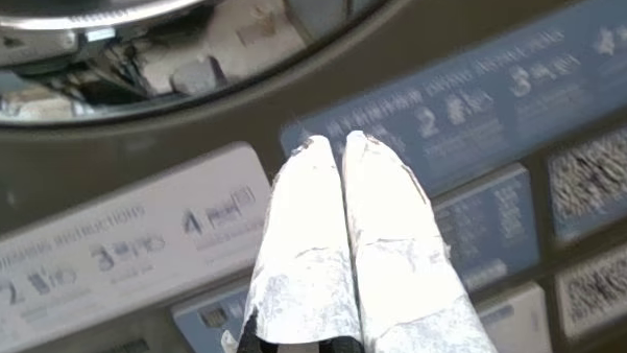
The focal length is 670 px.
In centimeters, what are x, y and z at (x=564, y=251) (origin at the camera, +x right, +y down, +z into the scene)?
(20.8, 6.2, 57.1)

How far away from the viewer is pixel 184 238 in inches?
17.96

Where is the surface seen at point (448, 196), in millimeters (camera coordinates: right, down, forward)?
(97, 15, 496)

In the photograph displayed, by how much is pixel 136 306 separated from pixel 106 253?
0.177ft

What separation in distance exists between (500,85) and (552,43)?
4.3 cm

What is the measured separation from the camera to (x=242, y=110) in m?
0.415

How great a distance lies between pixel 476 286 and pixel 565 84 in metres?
0.179

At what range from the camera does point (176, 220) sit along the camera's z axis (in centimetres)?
44.7

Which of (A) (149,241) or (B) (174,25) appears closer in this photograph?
(B) (174,25)

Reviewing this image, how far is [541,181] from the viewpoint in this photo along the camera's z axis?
519mm

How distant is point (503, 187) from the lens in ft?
1.665

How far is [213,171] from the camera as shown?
43.3 cm

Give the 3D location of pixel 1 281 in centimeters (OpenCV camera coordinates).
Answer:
(-20.8, 7.0, 44.2)

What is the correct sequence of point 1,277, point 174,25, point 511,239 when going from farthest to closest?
point 511,239 > point 1,277 > point 174,25

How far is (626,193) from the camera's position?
558 millimetres

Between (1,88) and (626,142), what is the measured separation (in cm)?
43.9

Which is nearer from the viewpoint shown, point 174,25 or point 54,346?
point 174,25

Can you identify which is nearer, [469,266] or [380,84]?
[380,84]

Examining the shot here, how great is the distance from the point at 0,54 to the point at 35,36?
0.022 metres

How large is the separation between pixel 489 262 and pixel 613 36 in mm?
193

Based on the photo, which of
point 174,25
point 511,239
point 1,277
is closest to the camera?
point 174,25

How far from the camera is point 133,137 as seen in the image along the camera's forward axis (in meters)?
0.405

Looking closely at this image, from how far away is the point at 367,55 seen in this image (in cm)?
41.9
